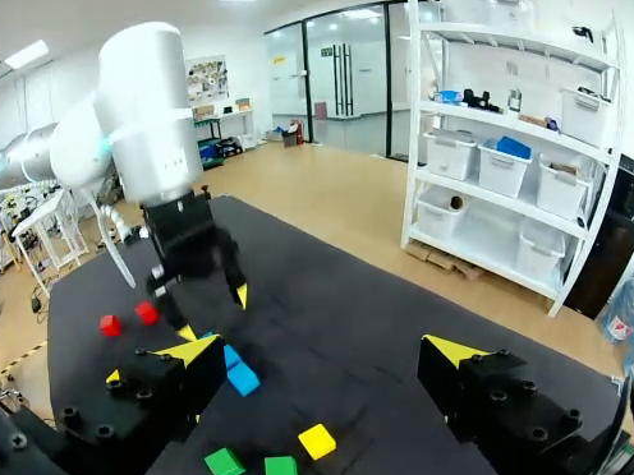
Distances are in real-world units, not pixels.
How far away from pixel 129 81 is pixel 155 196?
0.391 feet

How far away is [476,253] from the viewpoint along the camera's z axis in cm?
138.9

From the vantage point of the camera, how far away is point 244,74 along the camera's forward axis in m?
3.794

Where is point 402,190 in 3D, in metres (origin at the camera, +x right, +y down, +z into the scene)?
(0.831, -0.464, 2.545)

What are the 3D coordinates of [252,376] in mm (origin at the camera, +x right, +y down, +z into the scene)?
(-84, 175, 304)

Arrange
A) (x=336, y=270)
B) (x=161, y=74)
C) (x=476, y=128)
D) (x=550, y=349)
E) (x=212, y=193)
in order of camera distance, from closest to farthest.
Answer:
(x=161, y=74) < (x=550, y=349) < (x=336, y=270) < (x=476, y=128) < (x=212, y=193)

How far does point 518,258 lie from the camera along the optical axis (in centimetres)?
121.2

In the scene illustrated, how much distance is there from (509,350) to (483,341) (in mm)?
48

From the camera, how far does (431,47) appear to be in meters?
1.188

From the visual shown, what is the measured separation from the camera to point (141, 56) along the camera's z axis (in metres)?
0.167

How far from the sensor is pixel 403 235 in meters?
1.756

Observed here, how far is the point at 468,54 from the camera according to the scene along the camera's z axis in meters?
1.235

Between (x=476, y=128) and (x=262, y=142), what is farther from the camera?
(x=262, y=142)

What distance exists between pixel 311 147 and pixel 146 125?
13.198 ft

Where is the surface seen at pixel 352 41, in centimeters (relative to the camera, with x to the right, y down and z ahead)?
(43.1, -265.2, 291.8)

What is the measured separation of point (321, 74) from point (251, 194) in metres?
2.281

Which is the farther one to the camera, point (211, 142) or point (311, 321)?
point (211, 142)

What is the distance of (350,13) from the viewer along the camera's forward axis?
8.777ft

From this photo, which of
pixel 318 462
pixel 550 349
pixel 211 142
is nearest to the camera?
pixel 318 462

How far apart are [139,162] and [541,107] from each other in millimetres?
1870

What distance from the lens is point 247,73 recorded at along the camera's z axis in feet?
12.521

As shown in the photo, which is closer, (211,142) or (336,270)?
(336,270)

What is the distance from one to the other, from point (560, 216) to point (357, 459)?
140.4 cm
